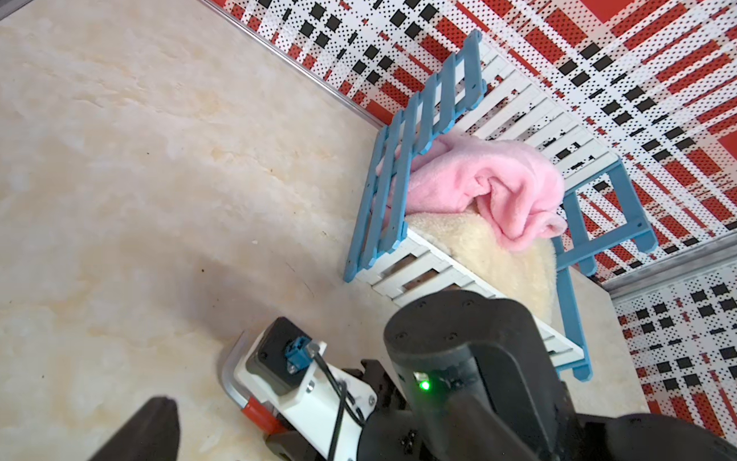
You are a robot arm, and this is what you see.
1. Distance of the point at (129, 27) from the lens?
Roughly 422 mm.
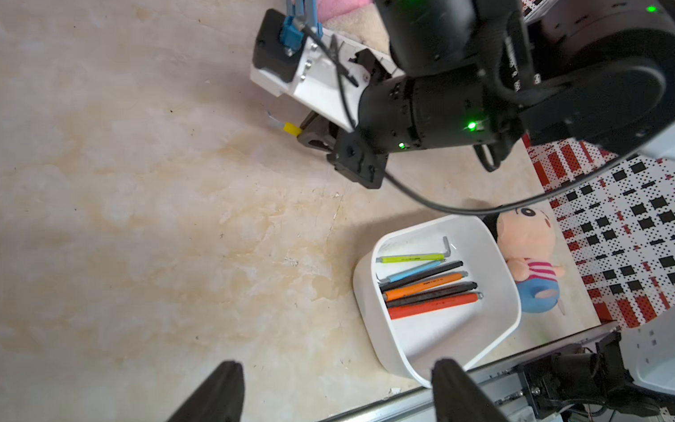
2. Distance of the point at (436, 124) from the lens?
Roughly 209 mm.
